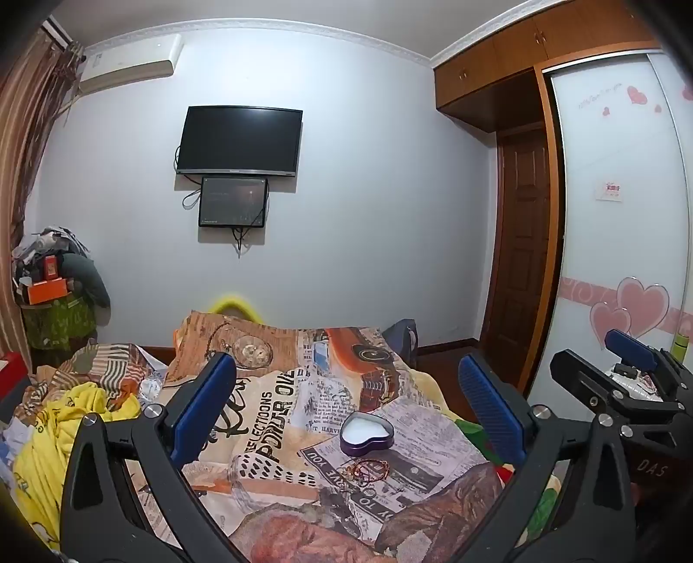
Seen from the camera, point (x=406, y=334) lies at a depth of 5.5 feet.
Between point (x=437, y=449) and point (x=470, y=311), the one that comes first in depth is point (x=437, y=449).
Between point (x=203, y=102) and point (x=153, y=370), the nearer to the camera turns out to be point (x=153, y=370).
From the lens, point (x=185, y=154) is about 3.9 feet away.
